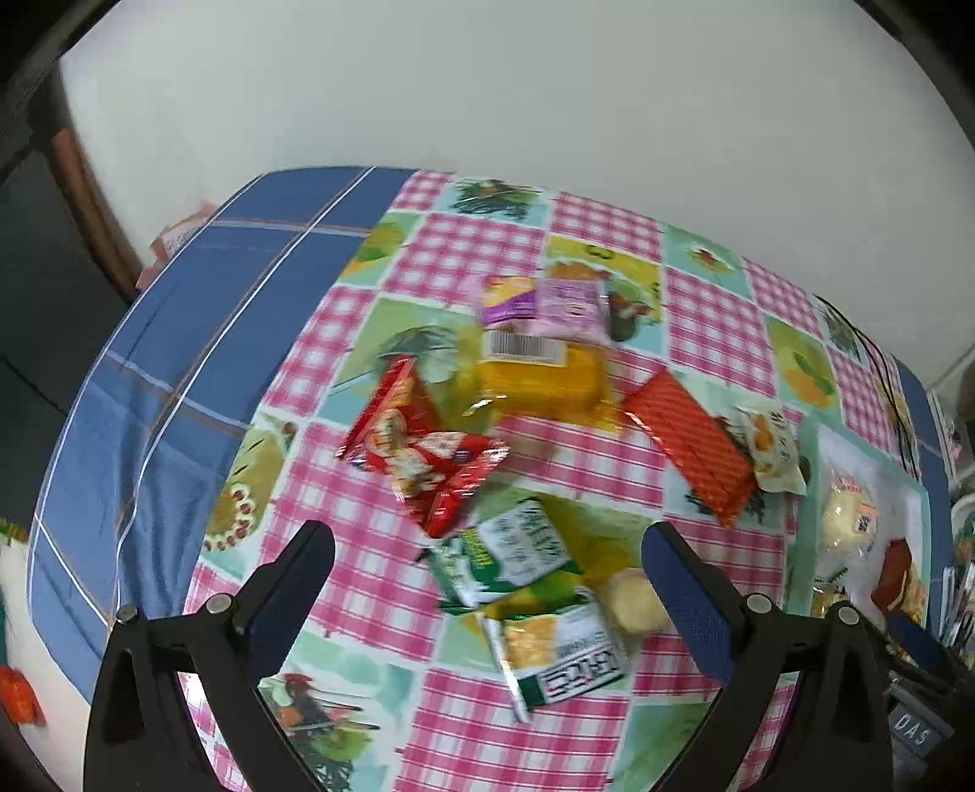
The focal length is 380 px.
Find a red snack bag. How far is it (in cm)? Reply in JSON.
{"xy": [434, 468], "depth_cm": 18.7}
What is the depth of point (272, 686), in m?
0.15
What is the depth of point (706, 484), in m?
0.22
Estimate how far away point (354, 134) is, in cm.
36.3
